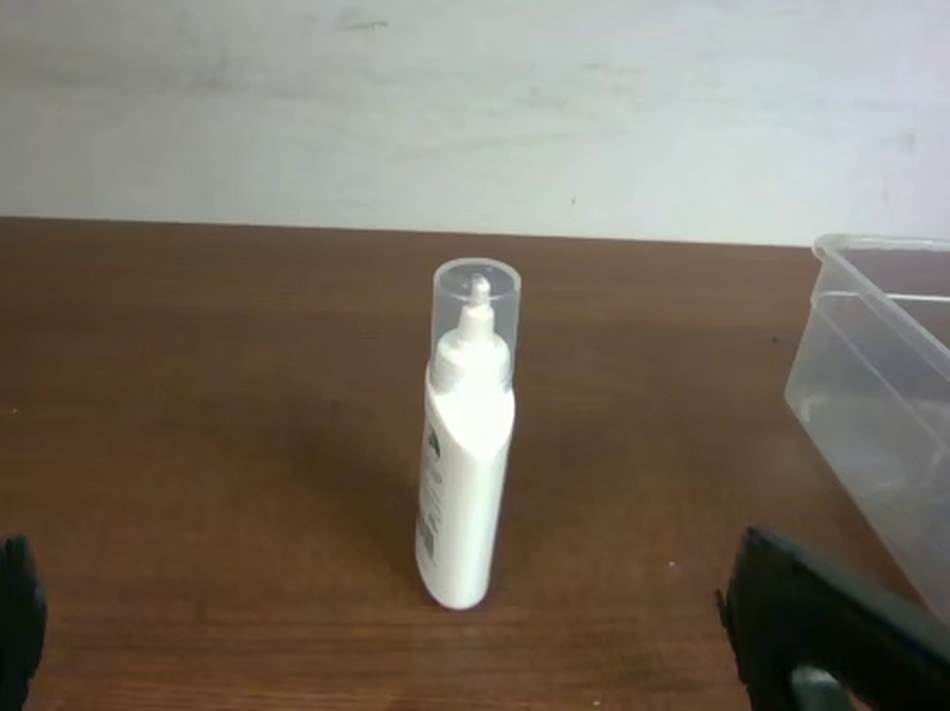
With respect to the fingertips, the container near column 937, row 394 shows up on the right side of the frame.
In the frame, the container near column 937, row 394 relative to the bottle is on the right.
